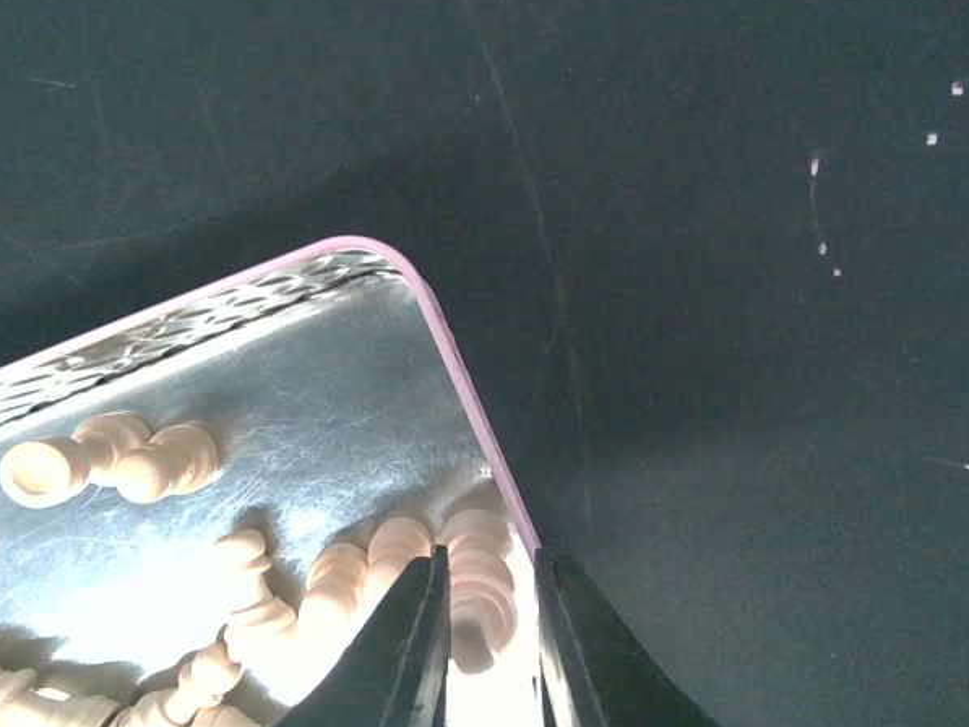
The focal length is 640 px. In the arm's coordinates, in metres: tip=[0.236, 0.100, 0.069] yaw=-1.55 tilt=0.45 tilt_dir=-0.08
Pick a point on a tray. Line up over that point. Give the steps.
Tray: at (315, 359)
Going straight down, the gripper lands at: (480, 507)
Gap right in the image ≈ -0.039 m
Gap up in the image ≈ 0.035 m
Image right, in the arm's axes = (cos(yaw), sin(yaw)) = (cos(-1.55), sin(-1.55)) = (0.021, -1.000)
Image up, in the arm's axes = (-sin(yaw), cos(yaw)) = (1.000, 0.021)
Move = gap right × image right + gap up × image up = -0.039 × (0.021, -1.000) + 0.035 × (1.000, 0.021) = (0.034, 0.040) m
Target = tip + move = (0.236, 0.100) + (0.034, 0.040) = (0.270, 0.140) m
Distance to move = √(0.034² + 0.040²) = 0.052 m
Lined up to begin with (within 0.02 m)? 0.052 ≥ 0.02, so no
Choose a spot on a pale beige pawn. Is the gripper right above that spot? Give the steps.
Pale beige pawn: at (46, 473)
Going straight down, the gripper lands at: (480, 507)
Gap right in the image ≈ -0.085 m
Gap up in the image ≈ 0.014 m
Image right, in the arm's axes = (cos(yaw), sin(yaw)) = (cos(-1.55), sin(-1.55)) = (0.021, -1.000)
Image up, in the arm's axes = (-sin(yaw), cos(yaw)) = (1.000, 0.021)
Move = gap right × image right + gap up × image up = -0.085 × (0.021, -1.000) + 0.014 × (1.000, 0.021) = (0.012, 0.085) m
Target = tip + move = (0.236, 0.100) + (0.012, 0.085) = (0.248, 0.185) m
Distance to move = √(0.012² + 0.085²) = 0.086 m
Lined up (within 0.02 m)? 0.086 ≥ 0.02, so no
